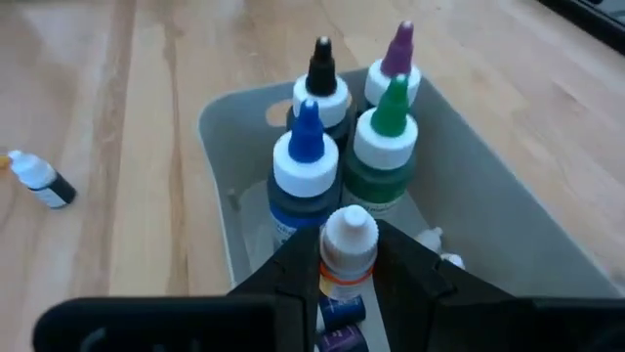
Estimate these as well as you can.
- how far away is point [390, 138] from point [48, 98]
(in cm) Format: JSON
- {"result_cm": 33.1}
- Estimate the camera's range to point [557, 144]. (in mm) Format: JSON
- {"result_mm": 274}
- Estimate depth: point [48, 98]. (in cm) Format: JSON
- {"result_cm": 29.6}
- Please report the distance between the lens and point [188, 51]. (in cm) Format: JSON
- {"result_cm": 34.9}
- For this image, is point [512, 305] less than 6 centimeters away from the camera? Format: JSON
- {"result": true}
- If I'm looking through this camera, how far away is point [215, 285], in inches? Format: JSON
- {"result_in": 7.7}
